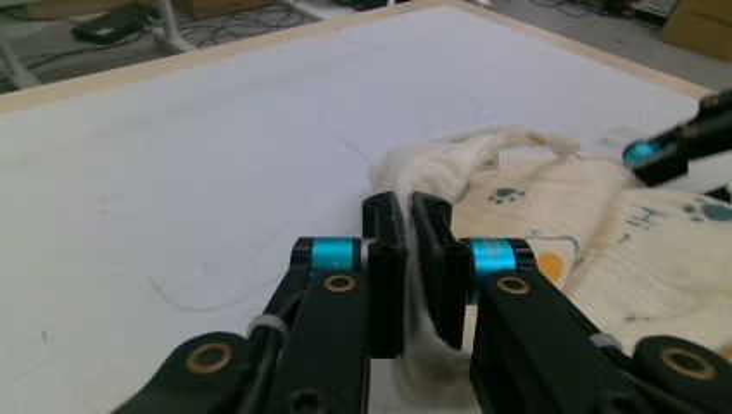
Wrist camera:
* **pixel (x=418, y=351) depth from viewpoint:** 3.4 inches
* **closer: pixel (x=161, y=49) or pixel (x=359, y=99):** pixel (x=359, y=99)
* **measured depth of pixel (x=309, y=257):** 3.3 inches
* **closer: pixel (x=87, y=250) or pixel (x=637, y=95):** pixel (x=87, y=250)
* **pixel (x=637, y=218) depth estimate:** 6.9 inches
